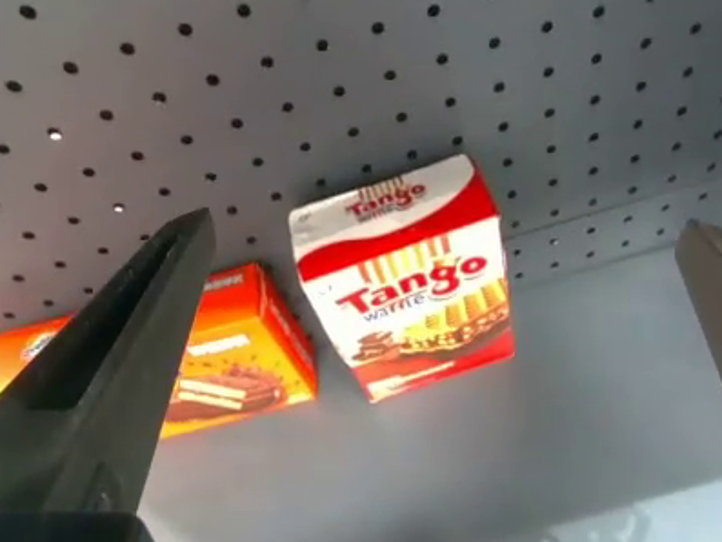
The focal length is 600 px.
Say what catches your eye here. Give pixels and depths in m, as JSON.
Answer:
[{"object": "red-and-white wafer box", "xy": [408, 281], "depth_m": 0.301}, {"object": "orange box", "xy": [226, 344], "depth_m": 0.337}]

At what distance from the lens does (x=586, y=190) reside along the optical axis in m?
0.351

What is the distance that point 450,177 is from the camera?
0.300 m

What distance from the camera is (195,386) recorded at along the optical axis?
1.193ft

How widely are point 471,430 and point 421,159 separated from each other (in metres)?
0.164

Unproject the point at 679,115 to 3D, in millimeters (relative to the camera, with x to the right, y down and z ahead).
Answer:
(178, -87, 322)

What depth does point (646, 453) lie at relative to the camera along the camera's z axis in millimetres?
324

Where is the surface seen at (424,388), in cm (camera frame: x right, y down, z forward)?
(4.2, 7.5, 38.4)

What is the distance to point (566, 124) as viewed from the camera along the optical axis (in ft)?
1.028

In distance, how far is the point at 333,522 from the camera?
0.343 metres

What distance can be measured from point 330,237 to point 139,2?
12.5cm

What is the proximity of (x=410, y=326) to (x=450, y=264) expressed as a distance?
0.048 meters

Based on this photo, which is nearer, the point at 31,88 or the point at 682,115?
the point at 31,88

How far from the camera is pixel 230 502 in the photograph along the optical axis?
36.7 centimetres

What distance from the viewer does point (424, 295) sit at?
1.028ft

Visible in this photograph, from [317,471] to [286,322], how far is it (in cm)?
9.2

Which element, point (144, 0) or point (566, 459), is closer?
point (144, 0)
